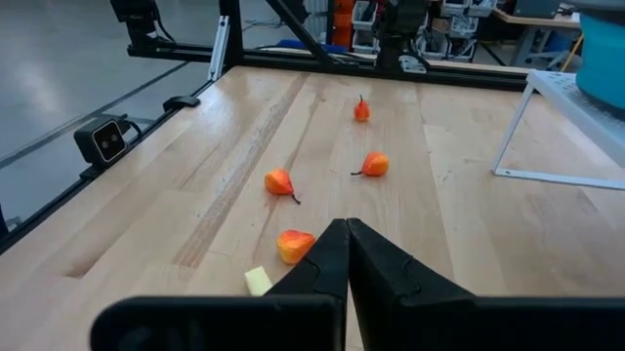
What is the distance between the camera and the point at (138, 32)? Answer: 754 millimeters
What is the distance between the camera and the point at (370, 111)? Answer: 574 millimeters
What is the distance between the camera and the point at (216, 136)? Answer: 485 millimeters
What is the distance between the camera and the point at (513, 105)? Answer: 618 millimeters
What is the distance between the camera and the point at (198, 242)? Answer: 318 millimeters
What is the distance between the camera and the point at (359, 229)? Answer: 95 millimeters
